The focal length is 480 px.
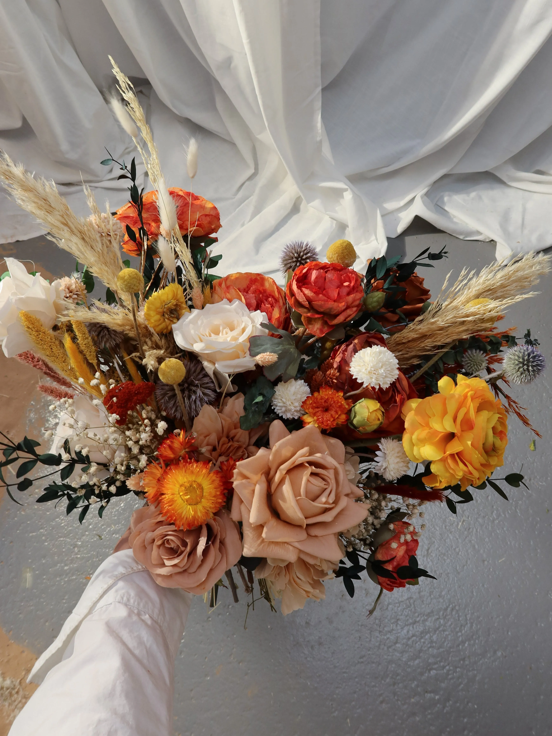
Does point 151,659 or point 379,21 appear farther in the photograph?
point 379,21

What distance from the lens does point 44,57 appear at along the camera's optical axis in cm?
184

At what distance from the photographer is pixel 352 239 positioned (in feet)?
5.99

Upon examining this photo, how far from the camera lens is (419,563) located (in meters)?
1.13

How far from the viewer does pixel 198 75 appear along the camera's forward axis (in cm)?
201

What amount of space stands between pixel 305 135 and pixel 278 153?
0.12 meters

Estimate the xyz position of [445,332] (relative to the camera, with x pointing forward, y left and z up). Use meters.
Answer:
(0.56, -0.20, 0.04)

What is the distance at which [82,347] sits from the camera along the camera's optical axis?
0.58 meters

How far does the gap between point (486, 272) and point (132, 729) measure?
2.01ft

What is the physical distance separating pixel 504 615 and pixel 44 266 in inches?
69.1

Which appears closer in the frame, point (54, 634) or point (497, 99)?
point (54, 634)

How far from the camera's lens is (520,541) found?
1.17 m

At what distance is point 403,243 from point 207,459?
1500 mm

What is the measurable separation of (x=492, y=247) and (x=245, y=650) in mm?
1617

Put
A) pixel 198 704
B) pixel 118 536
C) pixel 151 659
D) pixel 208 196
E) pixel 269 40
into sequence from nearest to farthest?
pixel 151 659 < pixel 198 704 < pixel 118 536 < pixel 269 40 < pixel 208 196

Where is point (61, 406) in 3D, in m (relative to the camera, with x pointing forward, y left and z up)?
(0.70, 0.31, -0.06)

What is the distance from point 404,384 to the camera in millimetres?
577

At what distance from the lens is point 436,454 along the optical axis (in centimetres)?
51

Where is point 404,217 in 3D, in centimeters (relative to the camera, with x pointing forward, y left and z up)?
(189, -50, 59)

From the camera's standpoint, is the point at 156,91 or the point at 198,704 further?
the point at 156,91

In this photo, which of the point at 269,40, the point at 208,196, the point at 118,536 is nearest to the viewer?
the point at 118,536

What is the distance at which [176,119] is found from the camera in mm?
2145

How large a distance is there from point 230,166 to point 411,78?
2.61ft
